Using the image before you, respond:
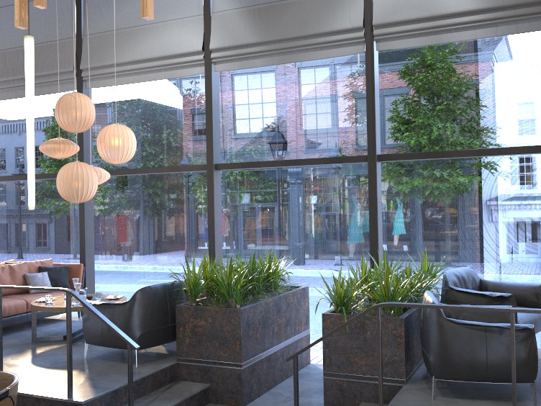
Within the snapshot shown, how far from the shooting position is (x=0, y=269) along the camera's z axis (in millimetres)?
8100

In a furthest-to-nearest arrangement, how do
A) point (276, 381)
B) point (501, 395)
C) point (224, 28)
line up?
point (224, 28) > point (276, 381) > point (501, 395)

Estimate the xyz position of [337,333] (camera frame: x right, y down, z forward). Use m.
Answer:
(0.56, 1.11, 5.48)

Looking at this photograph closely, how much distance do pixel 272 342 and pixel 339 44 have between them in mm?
3439

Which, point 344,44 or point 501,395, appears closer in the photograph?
point 501,395

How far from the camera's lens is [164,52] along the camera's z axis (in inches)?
325

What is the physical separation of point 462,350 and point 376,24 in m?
3.90

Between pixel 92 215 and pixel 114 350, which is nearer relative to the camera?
pixel 114 350

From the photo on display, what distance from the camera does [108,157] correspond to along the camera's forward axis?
7.33m

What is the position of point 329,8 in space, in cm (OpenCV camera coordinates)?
(68, -225, 741)

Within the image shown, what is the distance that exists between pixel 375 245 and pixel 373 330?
6.44ft

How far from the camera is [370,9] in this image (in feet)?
23.7

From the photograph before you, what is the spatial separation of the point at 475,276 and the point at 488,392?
73.1 inches

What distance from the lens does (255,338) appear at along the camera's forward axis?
6.10 meters

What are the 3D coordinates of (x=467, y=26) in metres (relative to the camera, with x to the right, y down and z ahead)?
(2.06, -1.85, 6.83)

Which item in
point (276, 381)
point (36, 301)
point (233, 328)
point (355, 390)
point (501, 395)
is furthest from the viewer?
point (36, 301)

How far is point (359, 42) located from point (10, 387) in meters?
5.08

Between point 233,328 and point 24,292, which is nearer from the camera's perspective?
point 233,328

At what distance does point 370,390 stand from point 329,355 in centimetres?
44

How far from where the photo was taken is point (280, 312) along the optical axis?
6.71m

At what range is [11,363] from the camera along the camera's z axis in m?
6.06

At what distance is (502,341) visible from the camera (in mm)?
4692

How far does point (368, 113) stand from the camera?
285 inches
